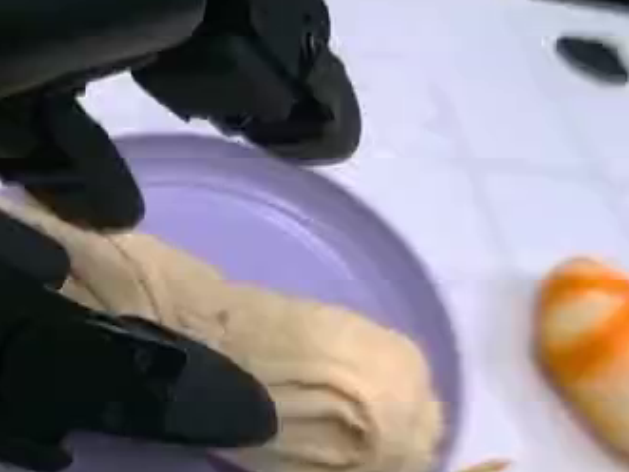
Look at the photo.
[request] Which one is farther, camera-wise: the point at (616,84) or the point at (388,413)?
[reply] point at (616,84)
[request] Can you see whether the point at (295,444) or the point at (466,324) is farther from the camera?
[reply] point at (466,324)
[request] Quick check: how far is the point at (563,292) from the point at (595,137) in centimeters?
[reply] 16.9
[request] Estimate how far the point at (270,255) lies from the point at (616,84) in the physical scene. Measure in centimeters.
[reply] 33.0
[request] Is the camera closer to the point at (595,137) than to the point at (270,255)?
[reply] no
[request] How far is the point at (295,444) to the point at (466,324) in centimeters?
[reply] 13.8
